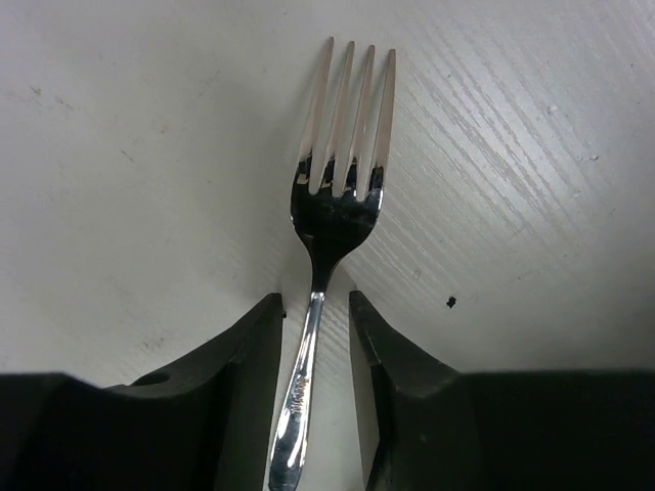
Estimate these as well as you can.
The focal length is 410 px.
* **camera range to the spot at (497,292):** 5.8 inches.
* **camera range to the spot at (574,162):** 5.1 inches.
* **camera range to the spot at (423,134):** 5.0 inches.
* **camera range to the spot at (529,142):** 5.0 inches.
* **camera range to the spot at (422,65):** 4.7 inches.
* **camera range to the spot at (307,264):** 5.7 inches.
